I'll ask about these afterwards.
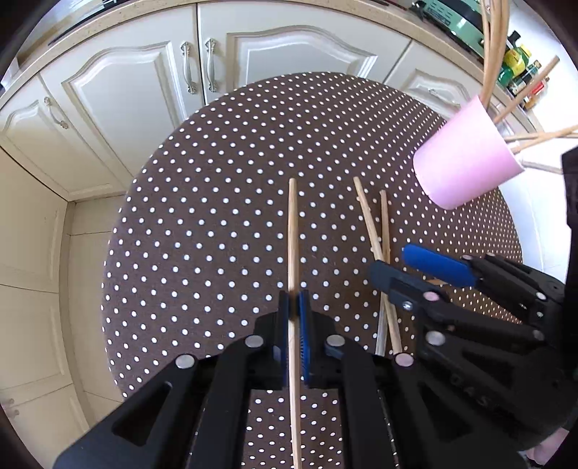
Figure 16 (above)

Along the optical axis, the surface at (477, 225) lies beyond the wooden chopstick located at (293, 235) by 7.1 cm.
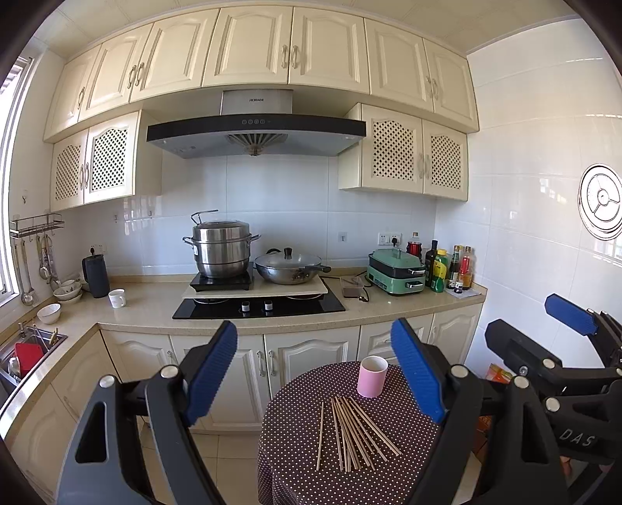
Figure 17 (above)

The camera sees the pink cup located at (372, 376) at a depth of 59.8 cm.
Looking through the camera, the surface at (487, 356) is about 104.1 cm away.
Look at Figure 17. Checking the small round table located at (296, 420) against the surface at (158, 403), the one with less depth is the surface at (158, 403).
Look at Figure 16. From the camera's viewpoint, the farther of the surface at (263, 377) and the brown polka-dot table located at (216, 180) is the brown polka-dot table located at (216, 180).
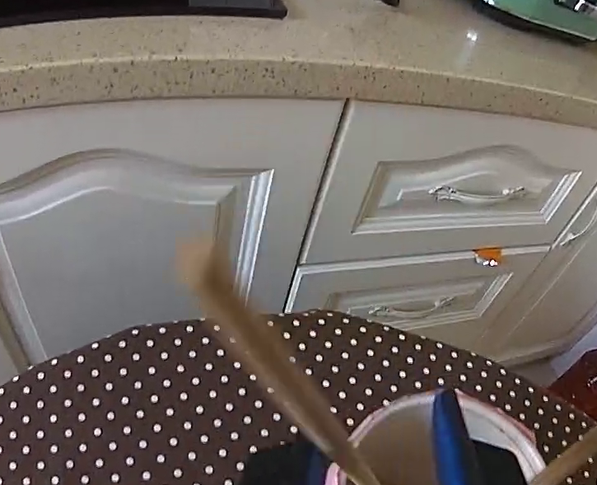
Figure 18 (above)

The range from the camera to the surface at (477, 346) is 89.6 cm.
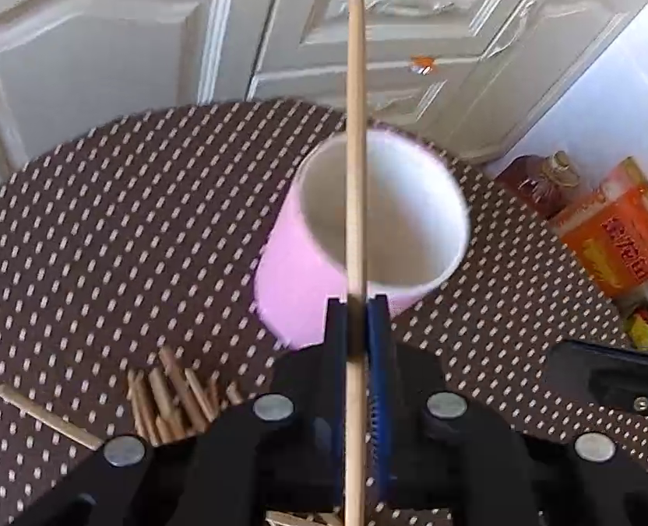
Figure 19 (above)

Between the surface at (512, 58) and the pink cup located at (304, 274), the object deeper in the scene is the surface at (512, 58).
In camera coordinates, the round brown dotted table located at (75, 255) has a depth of 25.9 cm.
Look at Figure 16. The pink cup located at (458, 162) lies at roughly 14.6 cm from the camera.
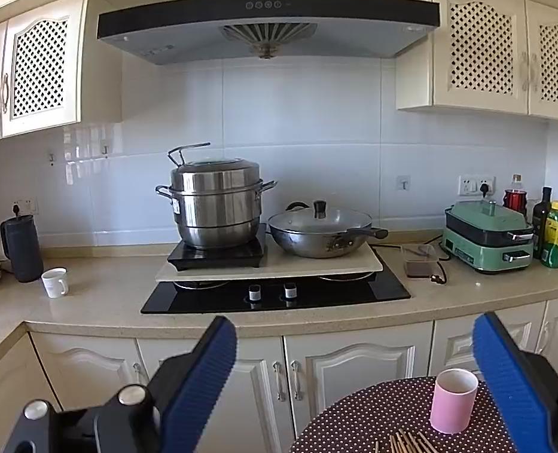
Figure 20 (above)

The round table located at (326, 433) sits 62.2 cm from the camera.
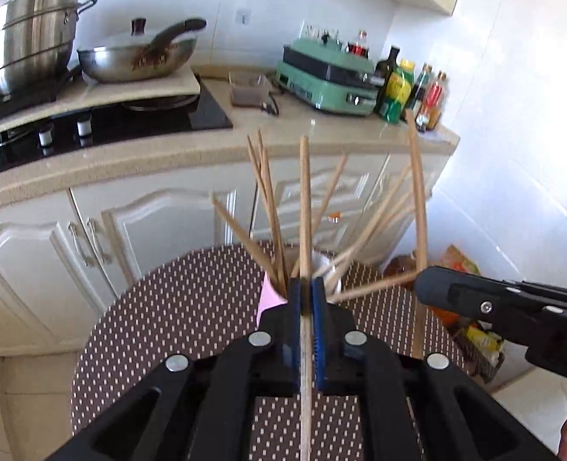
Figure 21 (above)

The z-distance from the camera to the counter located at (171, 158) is 43.4 cm.
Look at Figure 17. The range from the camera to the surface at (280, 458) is 41.1 cm.
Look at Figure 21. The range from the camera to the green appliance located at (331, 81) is 63.5 cm.
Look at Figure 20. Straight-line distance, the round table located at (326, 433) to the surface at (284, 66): 118.0 cm.
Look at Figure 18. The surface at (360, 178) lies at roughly 48.4 cm from the camera.
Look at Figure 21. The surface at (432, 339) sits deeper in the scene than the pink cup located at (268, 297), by 8.1 cm.
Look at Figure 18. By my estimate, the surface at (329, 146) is 44.4 cm from the camera.
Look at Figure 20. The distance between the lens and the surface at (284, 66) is 126.8 cm.
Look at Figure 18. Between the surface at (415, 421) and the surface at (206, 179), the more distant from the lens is the surface at (206, 179).
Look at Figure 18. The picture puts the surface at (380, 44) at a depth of 41.2 cm.
